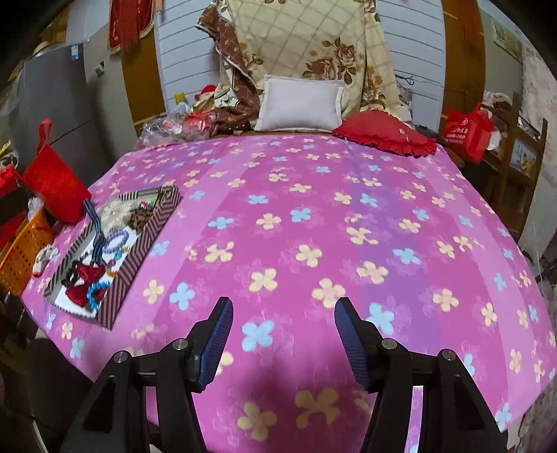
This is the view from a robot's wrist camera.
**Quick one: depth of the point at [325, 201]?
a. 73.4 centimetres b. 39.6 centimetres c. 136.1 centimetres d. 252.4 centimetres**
b

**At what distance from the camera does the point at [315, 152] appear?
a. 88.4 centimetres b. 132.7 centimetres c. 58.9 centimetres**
c

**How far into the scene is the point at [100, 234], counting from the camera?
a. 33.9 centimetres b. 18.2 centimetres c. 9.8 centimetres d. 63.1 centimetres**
a

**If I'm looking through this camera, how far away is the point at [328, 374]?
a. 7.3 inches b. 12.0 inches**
a

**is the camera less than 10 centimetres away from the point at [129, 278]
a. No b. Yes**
a

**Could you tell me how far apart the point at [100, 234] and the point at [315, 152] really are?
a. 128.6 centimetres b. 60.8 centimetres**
b

